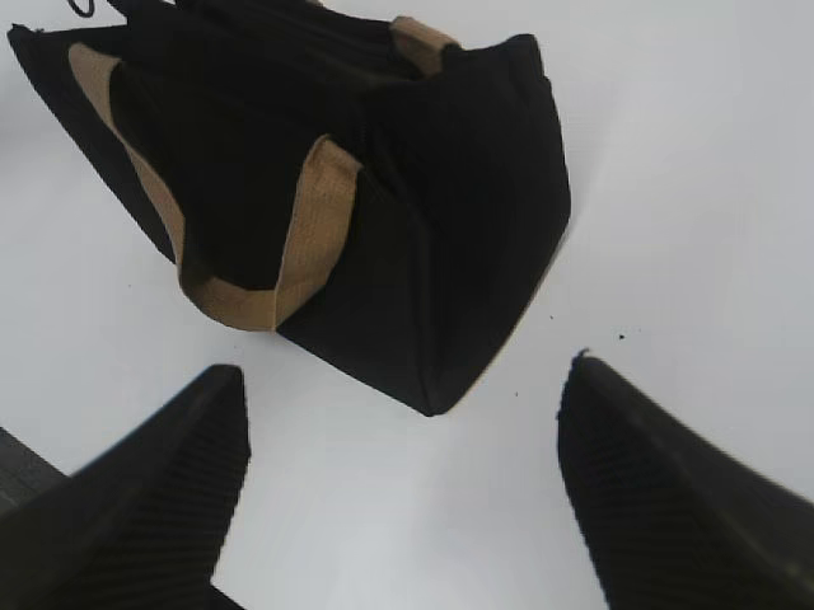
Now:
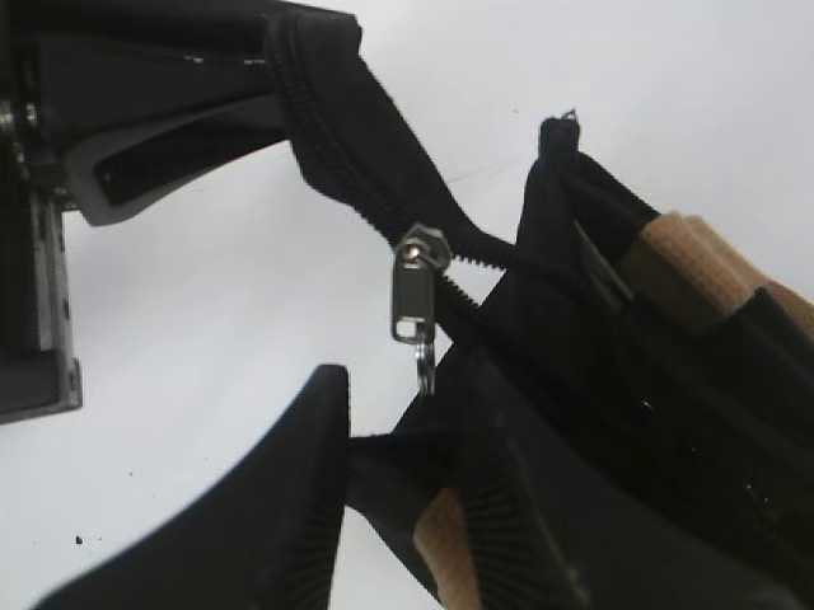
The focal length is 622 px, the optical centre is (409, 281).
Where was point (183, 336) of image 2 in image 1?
[50, 174]
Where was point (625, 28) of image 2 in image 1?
out of view
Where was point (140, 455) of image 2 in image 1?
[20, 253]
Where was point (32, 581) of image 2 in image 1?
out of view
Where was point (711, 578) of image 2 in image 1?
on the gripper
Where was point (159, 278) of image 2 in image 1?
[33, 141]
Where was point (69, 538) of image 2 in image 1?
out of view
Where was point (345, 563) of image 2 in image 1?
[161, 292]
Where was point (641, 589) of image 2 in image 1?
on the gripper
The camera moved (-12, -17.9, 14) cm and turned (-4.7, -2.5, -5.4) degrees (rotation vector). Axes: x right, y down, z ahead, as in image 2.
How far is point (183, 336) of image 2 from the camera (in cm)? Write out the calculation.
Match in image 1: (50, 174)
Lens distortion: small
Without the rotation = (50, 174) rotated by (4.7, 2.5, 5.4) degrees = (93, 92)
Disparity in y = 92 − 336 = -244 px
Pixels from centre = 92 − 281 = -189 px
Depth = (focal length × move down − pixels from centre × move ahead) ÷ disparity = (622 × (-17.9) − (-189) × 14) ÷ (-244) = (-11133.8 − (-2646)) ÷ (-244) = -8487.8 ÷ (-244) = 34.8 cm
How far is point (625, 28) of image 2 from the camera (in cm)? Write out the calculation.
Match in image 1: out of view, so can't triangulate
Estimated depth ≈ 35.8 cm
